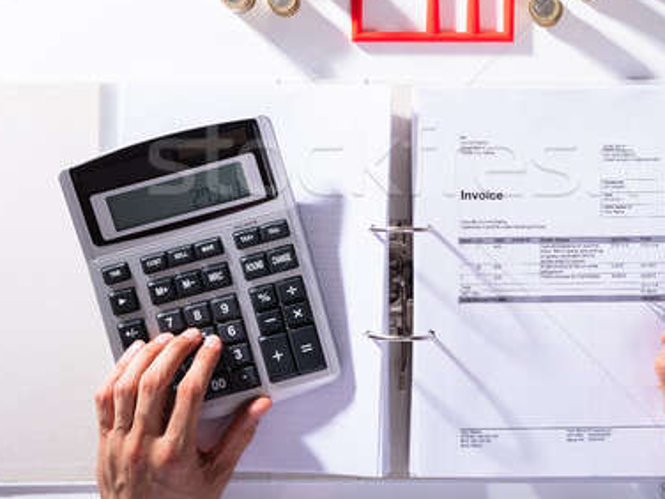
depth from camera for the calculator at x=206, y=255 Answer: Estimated at 71.8cm.
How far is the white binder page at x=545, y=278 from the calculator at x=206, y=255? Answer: Straight line: 25.8cm.
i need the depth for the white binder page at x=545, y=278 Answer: Its depth is about 74.7cm.
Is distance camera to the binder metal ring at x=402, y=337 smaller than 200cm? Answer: Yes.
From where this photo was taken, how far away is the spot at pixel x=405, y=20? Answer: Looks like 78.1cm.
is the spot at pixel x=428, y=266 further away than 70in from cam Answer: No.
